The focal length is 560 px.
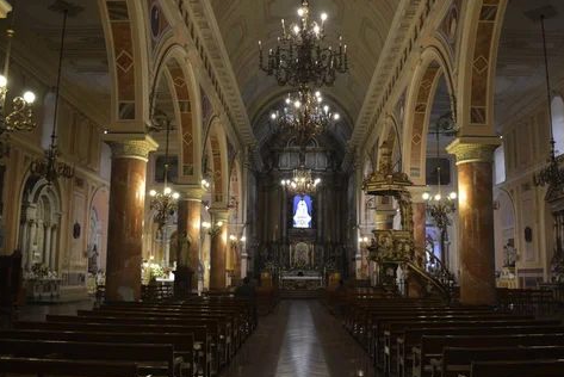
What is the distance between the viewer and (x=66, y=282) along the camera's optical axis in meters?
19.7

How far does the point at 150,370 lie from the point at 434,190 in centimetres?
2653

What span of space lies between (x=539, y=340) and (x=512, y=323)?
1.51 m

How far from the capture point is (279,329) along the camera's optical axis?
1238 centimetres

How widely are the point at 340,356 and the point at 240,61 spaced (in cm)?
1564

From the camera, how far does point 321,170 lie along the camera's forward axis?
3936 cm

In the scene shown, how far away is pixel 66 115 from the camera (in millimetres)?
19661

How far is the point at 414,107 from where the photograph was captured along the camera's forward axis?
1617 centimetres

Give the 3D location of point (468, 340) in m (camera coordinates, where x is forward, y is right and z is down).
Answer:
(4.79, 1.60, 1.31)

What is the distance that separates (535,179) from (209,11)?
36.1 ft

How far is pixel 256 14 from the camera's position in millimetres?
19403

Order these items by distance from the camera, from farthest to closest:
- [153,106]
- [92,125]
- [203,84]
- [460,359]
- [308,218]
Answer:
[308,218], [92,125], [203,84], [153,106], [460,359]

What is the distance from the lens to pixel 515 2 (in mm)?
14002

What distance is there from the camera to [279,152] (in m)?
39.3

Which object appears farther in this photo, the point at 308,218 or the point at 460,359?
the point at 308,218

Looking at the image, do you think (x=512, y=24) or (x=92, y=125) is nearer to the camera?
(x=512, y=24)

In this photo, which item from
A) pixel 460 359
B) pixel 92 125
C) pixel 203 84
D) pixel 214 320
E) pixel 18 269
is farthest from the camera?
pixel 92 125

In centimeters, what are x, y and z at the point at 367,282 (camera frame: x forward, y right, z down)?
(2363, 362, 394)

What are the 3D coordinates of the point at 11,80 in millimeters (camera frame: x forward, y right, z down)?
(15935, -7449, -2979)

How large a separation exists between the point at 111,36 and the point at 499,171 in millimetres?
18697

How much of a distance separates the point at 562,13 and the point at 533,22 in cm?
76

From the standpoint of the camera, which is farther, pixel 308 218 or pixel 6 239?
pixel 308 218

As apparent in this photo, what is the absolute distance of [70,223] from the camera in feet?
65.7
